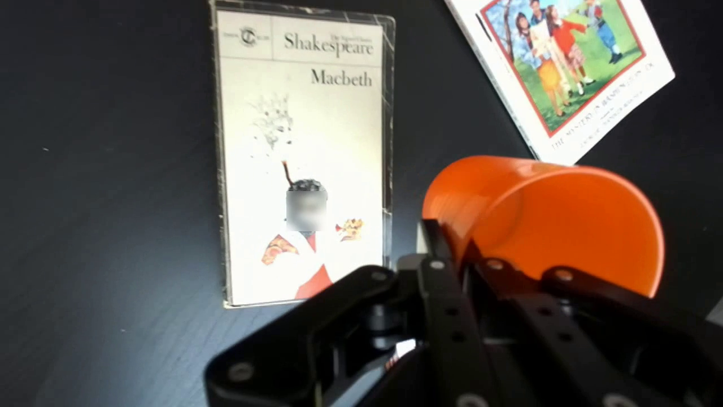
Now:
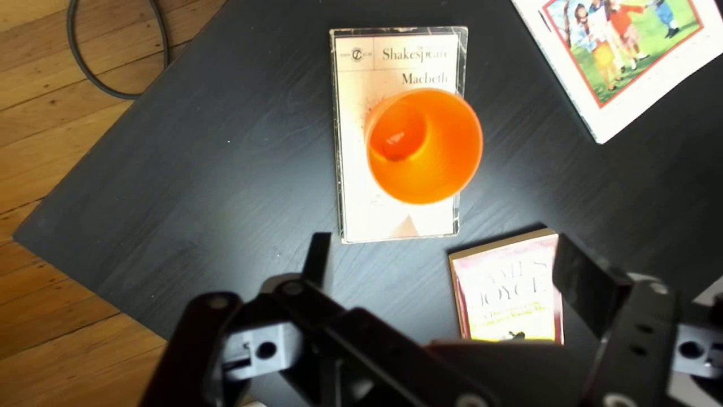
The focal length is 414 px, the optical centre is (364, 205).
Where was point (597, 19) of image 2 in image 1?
[540, 33]
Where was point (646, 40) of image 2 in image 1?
[591, 64]
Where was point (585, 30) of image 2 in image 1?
[528, 43]
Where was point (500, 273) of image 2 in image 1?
hidden
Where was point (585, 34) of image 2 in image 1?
[528, 48]
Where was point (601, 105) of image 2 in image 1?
[550, 133]
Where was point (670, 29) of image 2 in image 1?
[613, 54]
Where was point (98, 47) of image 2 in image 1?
out of view
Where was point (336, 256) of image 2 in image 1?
[216, 330]
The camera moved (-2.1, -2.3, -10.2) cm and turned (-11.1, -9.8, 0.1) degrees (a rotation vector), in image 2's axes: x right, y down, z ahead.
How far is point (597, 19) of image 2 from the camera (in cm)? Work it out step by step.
In image 1: (540, 33)
Lens distortion: small
Without the rotation = (540, 33) rotated by (11.1, 9.8, -0.1) degrees = (659, -96)
Shift in y = -96 - 19 = -115 px
Pixels from centre = -96 - 205 = -301 px
Depth = (focal length · move down - pixels from centre · move ahead) / shift = (414 · (-2.3) - (-301) · (-10.2)) / (-115) = (-952.2 - 3070.2) / (-115) = -4022.4 / (-115) = 35.0 cm
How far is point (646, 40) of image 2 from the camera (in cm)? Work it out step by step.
In image 1: (591, 64)
Lens distortion: small
Without the rotation = (591, 64) rotated by (11.1, 9.8, -0.1) degrees = (724, -60)
Shift in y = -60 - 40 = -100 px
Pixels from centre = -60 - 205 = -265 px
Depth = (focal length · move down - pixels from centre · move ahead) / shift = (414 · (-2.3) - (-265) · (-10.2)) / (-100) = (-952.2 - 2703) / (-100) = -3655.2 / (-100) = 36.6 cm
